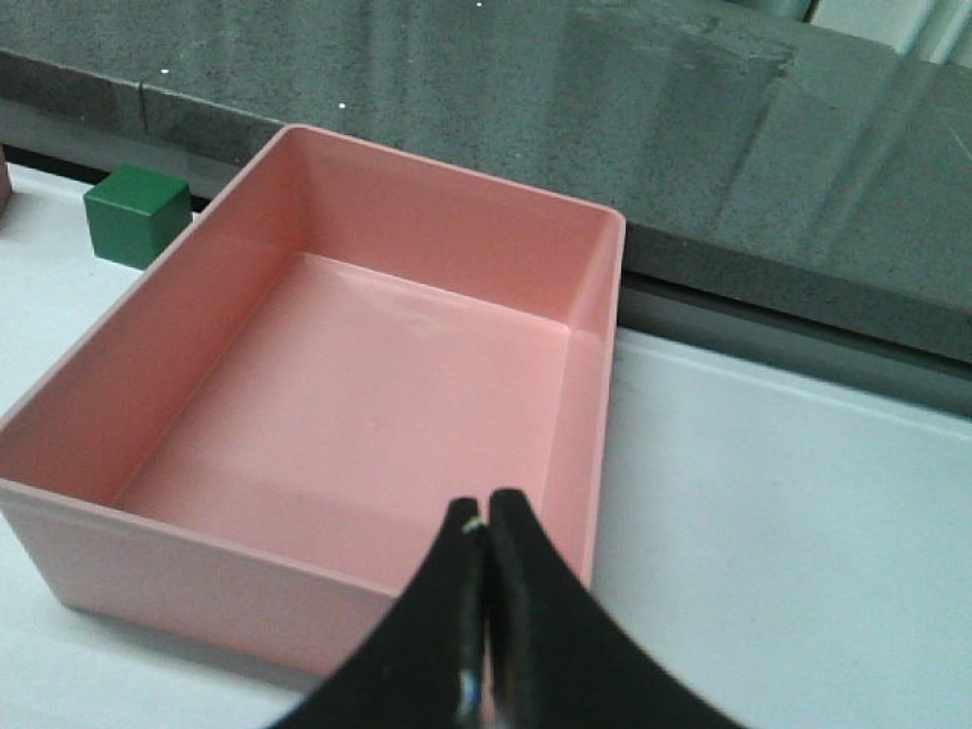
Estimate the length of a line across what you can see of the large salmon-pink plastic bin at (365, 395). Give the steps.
True span ≈ 23.9 cm
Opposite edges: (76, 344), (599, 486)
Apparent span = √((599 - 76)² + (486 - 344)²) = 542 px
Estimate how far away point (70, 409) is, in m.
0.331
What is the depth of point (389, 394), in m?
0.476
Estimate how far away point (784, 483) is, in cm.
49.2
